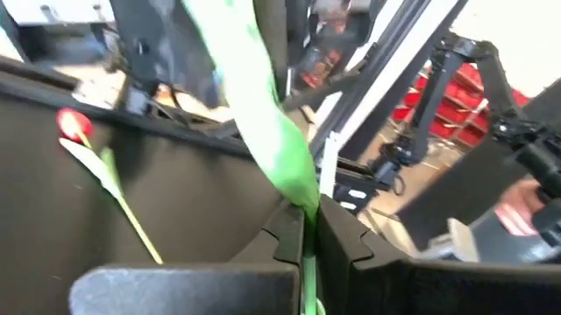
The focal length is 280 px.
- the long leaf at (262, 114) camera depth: 89 mm.
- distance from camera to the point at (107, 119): 447 mm.
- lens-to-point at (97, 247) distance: 286 mm.
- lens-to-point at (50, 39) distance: 145 mm.
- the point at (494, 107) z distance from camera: 539 mm.
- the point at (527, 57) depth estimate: 3306 mm.
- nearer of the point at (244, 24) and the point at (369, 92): The point at (244, 24).
